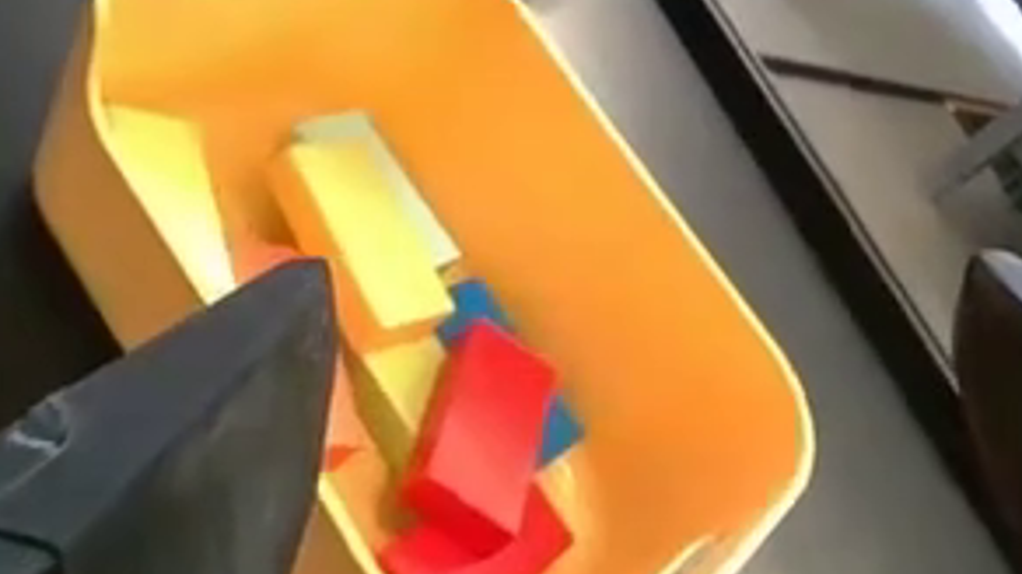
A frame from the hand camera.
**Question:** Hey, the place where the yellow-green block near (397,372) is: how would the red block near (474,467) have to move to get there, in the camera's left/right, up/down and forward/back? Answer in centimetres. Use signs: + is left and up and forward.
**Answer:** [2.3, 2.0, 2.2]

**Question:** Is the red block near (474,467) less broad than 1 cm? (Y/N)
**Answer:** N

